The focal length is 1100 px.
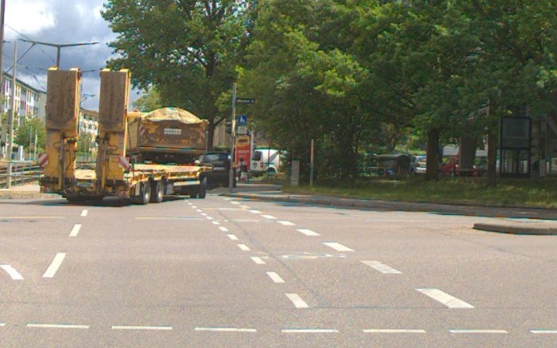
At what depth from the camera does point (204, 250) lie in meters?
16.0

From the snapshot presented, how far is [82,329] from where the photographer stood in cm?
885

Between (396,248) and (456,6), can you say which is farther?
(456,6)

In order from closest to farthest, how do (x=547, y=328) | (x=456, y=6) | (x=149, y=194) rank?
1. (x=547, y=328)
2. (x=149, y=194)
3. (x=456, y=6)

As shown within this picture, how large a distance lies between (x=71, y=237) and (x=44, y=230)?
4.29ft

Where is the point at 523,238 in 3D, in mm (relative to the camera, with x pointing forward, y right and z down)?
(19555, 4279, 1065)

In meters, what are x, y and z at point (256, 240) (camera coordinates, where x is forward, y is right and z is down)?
(18.24, -0.36, 1.04)

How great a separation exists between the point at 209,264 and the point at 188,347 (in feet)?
19.2

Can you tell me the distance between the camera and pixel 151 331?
8816mm

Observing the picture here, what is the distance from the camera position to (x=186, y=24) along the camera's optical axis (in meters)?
79.4

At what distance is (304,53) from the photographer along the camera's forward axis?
140 feet

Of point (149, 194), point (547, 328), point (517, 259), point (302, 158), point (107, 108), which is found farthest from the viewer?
point (302, 158)

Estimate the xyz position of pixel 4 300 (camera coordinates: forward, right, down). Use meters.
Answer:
(10.30, -2.58, 1.14)

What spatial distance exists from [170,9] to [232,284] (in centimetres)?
6863

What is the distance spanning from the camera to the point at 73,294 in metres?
10.9

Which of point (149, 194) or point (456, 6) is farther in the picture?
point (456, 6)

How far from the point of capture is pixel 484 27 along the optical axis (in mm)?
34596

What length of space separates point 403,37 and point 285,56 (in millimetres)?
8111

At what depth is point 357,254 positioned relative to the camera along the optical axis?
1587 cm

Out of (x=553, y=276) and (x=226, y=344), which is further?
(x=553, y=276)

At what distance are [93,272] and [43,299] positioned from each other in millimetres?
2312

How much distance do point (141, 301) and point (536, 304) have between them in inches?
149

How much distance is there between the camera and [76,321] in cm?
940
